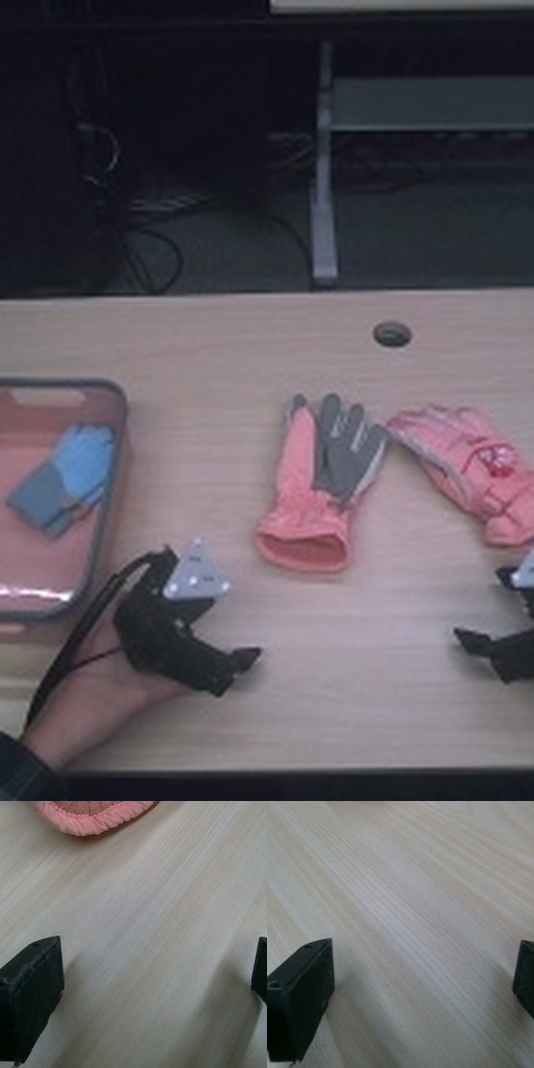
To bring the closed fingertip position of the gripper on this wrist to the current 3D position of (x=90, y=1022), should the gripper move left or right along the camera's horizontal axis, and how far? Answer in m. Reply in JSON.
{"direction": "left", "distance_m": 0.029}

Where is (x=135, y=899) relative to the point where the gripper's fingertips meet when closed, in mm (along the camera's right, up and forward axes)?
(-10, 25, 7)

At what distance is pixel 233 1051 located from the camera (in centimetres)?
9.5

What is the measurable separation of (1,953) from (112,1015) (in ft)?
0.19

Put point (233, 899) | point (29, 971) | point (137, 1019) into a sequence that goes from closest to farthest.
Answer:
1. point (29, 971)
2. point (137, 1019)
3. point (233, 899)

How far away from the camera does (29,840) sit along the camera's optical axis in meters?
0.14

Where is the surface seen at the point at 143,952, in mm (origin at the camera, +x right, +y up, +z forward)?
(4, -8, 110)

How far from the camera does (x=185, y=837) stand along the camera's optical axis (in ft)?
0.45

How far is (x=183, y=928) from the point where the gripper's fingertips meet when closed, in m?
0.02

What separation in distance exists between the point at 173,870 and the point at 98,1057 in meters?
0.10

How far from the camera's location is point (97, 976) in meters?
0.11

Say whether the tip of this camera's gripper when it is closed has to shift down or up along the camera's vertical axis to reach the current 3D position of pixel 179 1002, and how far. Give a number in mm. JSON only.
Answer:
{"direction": "down", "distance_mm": 21}

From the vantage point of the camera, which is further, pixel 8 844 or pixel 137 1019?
pixel 8 844

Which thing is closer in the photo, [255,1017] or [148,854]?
[255,1017]

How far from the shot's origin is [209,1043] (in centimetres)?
9.6

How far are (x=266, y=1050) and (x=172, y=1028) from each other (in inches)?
1.51

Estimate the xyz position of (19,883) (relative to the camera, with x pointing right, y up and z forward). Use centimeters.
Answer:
(-5.8, 2.6, 12.4)

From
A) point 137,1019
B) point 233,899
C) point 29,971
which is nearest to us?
point 29,971

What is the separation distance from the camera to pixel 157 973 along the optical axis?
0.11 metres

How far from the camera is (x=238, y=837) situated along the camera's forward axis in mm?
136

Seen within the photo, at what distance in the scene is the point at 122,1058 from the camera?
94 millimetres

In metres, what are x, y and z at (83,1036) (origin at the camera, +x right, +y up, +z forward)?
(-0.020, -0.041, 0.097)

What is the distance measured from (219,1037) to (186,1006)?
0.058 feet

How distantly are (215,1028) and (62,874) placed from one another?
0.10 metres

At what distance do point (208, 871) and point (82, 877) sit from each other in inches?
2.60

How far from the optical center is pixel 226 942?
112 mm
